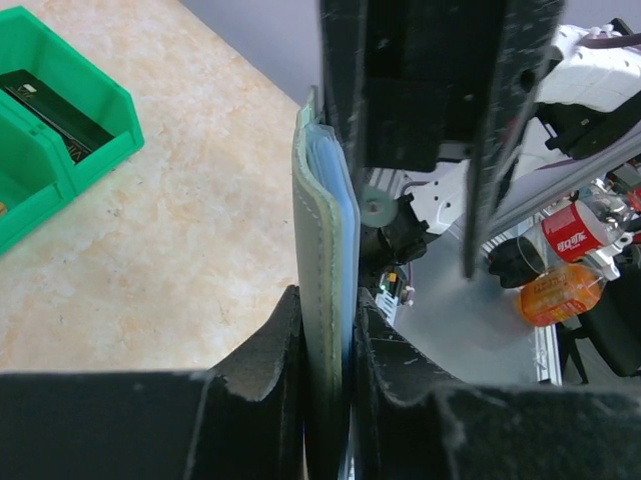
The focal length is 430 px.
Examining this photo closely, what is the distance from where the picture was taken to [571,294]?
87.1cm

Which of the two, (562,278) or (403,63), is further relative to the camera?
(562,278)

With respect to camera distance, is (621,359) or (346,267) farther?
(621,359)

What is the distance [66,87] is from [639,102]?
62.5 centimetres

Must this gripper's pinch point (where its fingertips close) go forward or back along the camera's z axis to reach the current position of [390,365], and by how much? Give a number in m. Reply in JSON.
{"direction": "back", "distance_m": 0.068}

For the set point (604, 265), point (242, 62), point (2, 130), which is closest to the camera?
point (2, 130)

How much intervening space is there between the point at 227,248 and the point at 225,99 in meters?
0.290

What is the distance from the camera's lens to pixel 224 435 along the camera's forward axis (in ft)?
0.137

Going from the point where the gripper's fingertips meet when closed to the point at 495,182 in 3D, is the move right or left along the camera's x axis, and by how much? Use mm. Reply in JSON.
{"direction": "right", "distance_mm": 66}

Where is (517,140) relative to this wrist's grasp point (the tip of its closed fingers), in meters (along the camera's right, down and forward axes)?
(0.082, -0.062, 0.034)

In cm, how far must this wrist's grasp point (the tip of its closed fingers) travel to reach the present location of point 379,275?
56.4

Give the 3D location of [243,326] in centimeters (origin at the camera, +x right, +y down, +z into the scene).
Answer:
(-9.4, 10.6, 53.4)

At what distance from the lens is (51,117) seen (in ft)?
1.613

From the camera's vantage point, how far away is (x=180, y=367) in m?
0.464

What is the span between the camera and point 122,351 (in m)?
0.437

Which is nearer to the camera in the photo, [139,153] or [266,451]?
[266,451]

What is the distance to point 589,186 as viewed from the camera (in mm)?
844

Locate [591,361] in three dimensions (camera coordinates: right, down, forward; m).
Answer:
(1.748, 0.785, 2.728)

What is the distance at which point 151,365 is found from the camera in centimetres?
44.7

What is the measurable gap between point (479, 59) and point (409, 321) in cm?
57.9

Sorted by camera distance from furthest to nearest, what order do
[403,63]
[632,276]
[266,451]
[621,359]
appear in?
[632,276] > [621,359] > [403,63] > [266,451]

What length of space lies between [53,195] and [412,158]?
37.6cm

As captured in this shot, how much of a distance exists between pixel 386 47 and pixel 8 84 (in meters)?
0.473

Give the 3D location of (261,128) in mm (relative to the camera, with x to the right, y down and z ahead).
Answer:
(-100, -191, 744)

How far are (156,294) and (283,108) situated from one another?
1.517 ft

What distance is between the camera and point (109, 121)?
52.5 centimetres

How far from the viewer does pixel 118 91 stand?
49.6 centimetres
